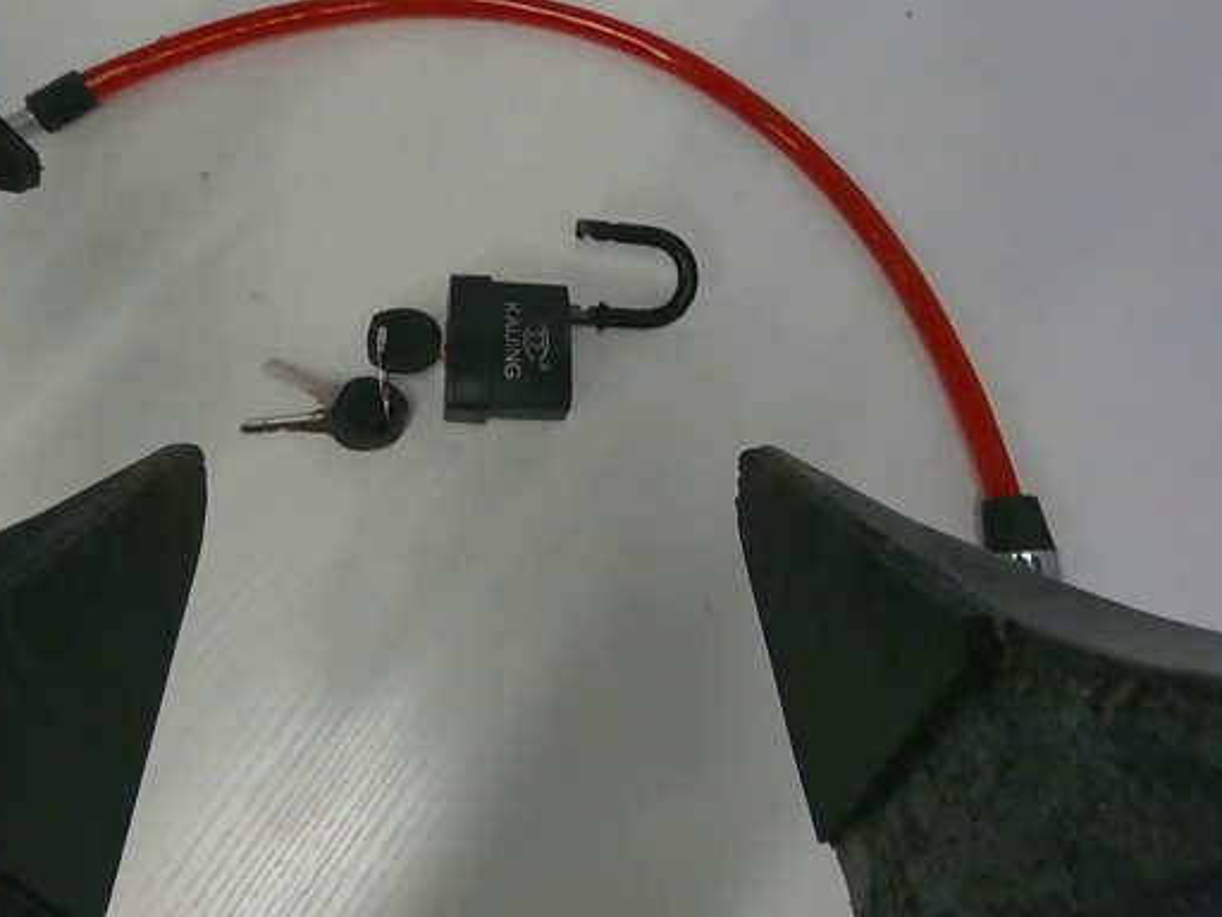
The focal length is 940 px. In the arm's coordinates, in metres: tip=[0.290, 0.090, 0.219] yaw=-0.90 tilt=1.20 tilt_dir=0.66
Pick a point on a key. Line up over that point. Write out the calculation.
Key: at (404, 342)
Spot straight below the gripper: (465, 587)
Error right in the picture ≈ -0.024 m
Error up in the picture ≈ 0.090 m
Picture right, in the arm's axes = (cos(yaw), sin(yaw)) = (cos(-0.90), sin(-0.90)) = (0.622, -0.783)
Picture up, in the arm's axes = (-sin(yaw), cos(yaw)) = (0.783, 0.622)
Move = error right × picture right + error up × picture up = -0.024 × (0.622, -0.783) + 0.090 × (0.783, 0.622) = (0.056, 0.075) m
Target = tip + move = (0.290, 0.090) + (0.056, 0.075) = (0.346, 0.165) m
Distance to move = √(0.056² + 0.075²) = 0.094 m
Already lined up (within 0.02 m)? 0.094 ≥ 0.02, so no
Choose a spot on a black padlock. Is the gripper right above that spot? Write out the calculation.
Black padlock: at (504, 330)
Spot straight below the gripper: (465, 587)
Error right in the picture ≈ 0.015 m
Error up in the picture ≈ 0.093 m
Picture right, in the arm's axes = (cos(yaw), sin(yaw)) = (cos(-0.90), sin(-0.90)) = (0.622, -0.783)
Picture up, in the arm's axes = (-sin(yaw), cos(yaw)) = (0.783, 0.622)
Move = error right × picture right + error up × picture up = 0.015 × (0.622, -0.783) + 0.093 × (0.783, 0.622) = (0.082, 0.046) m
Target = tip + move = (0.290, 0.090) + (0.082, 0.046) = (0.372, 0.136) m
Distance to move = √(0.082² + 0.046²) = 0.094 m
Lined up (within 0.02 m)? 0.094 ≥ 0.02, so no
